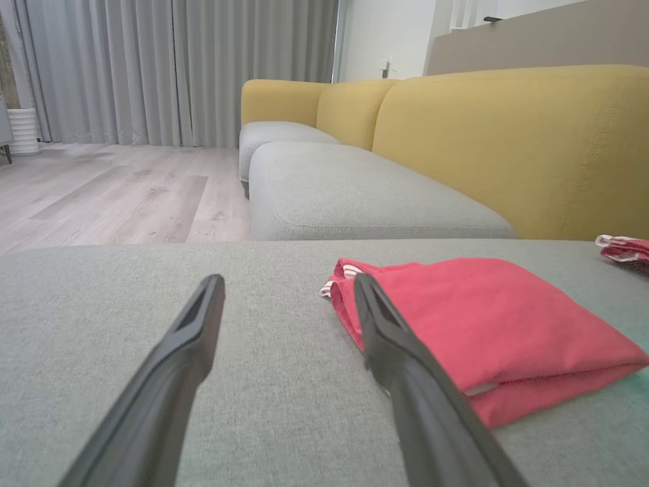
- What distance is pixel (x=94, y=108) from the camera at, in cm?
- 300.3 centimetres
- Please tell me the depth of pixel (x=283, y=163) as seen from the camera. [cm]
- 106.0 centimetres
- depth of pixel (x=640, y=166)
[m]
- 0.694 metres
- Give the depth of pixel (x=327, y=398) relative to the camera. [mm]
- 211 millimetres
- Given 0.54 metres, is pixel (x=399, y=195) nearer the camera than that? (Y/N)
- N
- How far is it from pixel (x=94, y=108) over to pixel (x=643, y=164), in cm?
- 386.5 centimetres
